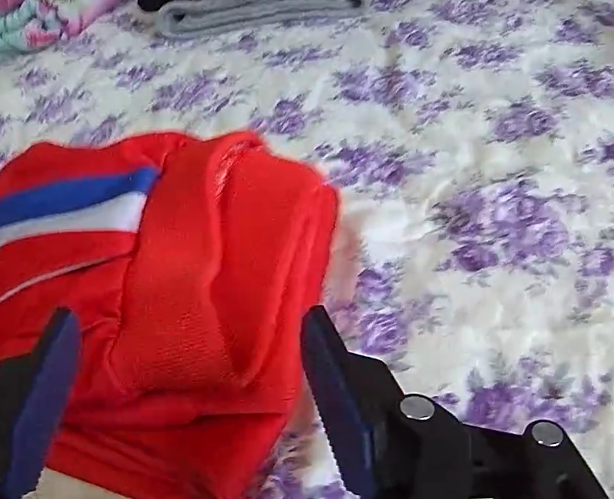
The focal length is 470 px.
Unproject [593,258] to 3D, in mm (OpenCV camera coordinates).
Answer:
(130, 8, 182)

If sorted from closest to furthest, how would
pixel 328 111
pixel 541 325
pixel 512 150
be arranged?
1. pixel 541 325
2. pixel 512 150
3. pixel 328 111

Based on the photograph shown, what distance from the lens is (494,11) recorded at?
38.4 cm

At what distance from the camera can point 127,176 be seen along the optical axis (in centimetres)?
19.2

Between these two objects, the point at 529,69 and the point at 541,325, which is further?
the point at 529,69

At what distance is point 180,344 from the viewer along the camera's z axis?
14.2 centimetres

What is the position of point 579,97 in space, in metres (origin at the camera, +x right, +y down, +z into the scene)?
(0.189, -0.091, 0.267)

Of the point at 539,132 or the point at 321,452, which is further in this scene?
the point at 539,132

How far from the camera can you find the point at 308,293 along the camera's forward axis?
18.9cm

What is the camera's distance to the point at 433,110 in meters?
0.29

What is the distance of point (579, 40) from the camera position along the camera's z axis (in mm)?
324

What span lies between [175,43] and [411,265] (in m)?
0.39

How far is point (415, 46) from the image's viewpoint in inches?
14.05

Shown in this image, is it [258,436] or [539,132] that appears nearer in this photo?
[258,436]

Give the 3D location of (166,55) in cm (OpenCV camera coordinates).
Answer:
(-13.8, -19.7, 43.3)

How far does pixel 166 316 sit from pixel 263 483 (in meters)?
0.07

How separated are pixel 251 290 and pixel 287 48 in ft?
0.97

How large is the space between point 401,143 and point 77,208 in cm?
18.0

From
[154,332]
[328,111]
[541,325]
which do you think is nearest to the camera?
[154,332]

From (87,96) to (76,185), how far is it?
25.9cm

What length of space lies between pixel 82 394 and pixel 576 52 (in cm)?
39.6

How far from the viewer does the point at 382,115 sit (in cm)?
29.1

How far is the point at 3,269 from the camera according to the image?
0.595 feet
